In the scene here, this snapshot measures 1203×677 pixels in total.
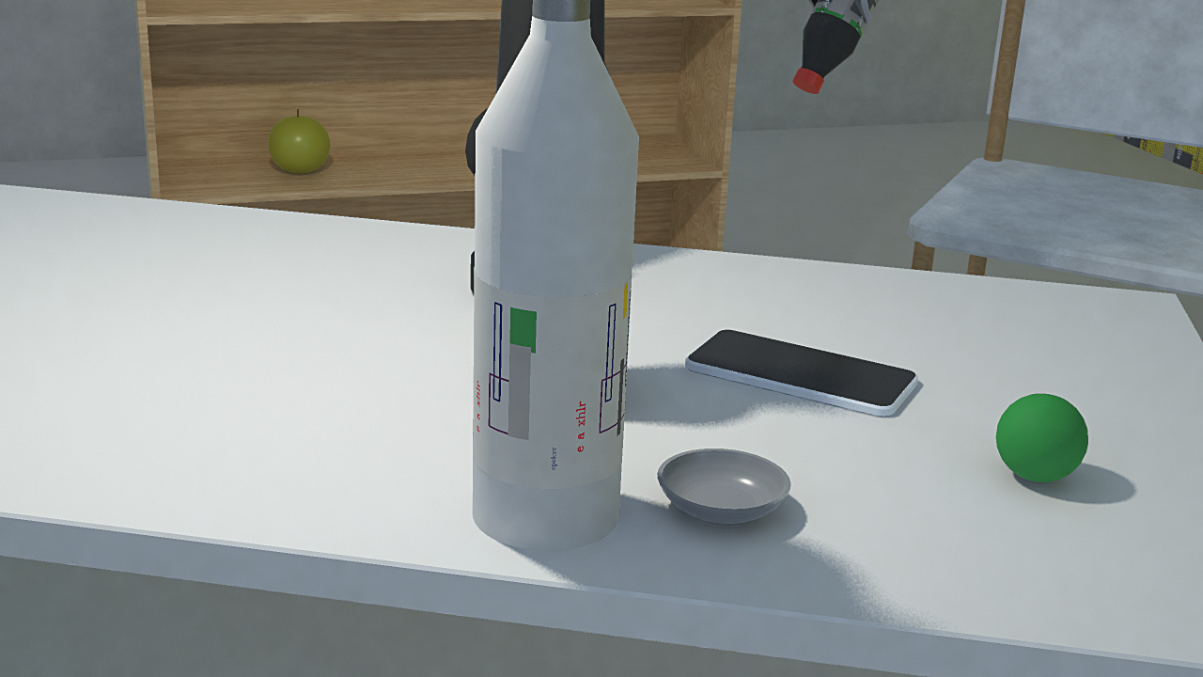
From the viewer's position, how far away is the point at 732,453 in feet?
3.002

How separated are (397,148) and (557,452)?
1396 millimetres

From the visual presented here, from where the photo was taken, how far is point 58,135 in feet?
12.010

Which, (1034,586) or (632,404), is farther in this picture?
(632,404)

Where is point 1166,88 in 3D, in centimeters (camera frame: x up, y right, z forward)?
(36.4, 82.5, 212.7)

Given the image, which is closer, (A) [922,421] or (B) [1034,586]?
(B) [1034,586]

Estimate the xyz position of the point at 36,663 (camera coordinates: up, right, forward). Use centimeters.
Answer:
(-38.6, -67.2, 173.2)

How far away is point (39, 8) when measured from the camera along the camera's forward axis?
11.600 feet

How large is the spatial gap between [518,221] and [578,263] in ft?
0.127

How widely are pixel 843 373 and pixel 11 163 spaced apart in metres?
3.091

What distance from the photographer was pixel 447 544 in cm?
83.5

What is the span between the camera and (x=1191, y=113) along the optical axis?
2123 millimetres

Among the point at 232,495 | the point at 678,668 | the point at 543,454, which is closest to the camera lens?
the point at 543,454

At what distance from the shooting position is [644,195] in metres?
2.287

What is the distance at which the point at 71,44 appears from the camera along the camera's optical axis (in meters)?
3.589

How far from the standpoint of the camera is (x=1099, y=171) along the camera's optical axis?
3.996 m

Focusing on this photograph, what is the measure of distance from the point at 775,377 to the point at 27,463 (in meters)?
0.507
